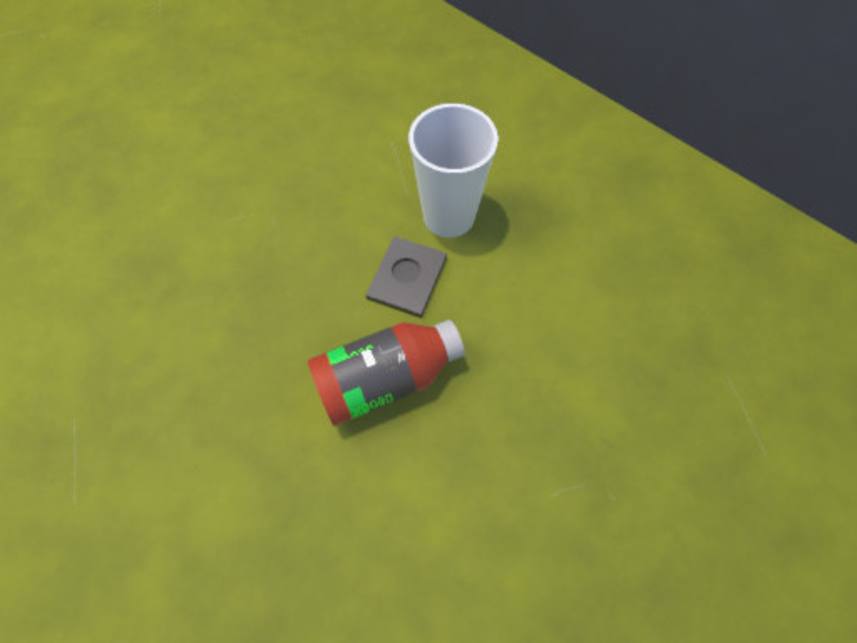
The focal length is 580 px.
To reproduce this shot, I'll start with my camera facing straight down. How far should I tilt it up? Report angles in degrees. 24 deg
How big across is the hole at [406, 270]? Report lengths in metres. 0.025 metres
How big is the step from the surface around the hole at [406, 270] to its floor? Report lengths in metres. 0.005 metres
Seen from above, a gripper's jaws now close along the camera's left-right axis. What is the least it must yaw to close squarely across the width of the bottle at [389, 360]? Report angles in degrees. 66 deg
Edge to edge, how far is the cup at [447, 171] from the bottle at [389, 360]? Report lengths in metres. 0.091 metres
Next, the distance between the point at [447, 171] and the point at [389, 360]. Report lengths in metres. 0.142 metres
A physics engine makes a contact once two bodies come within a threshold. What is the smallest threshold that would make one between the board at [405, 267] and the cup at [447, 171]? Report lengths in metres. 0.018 metres
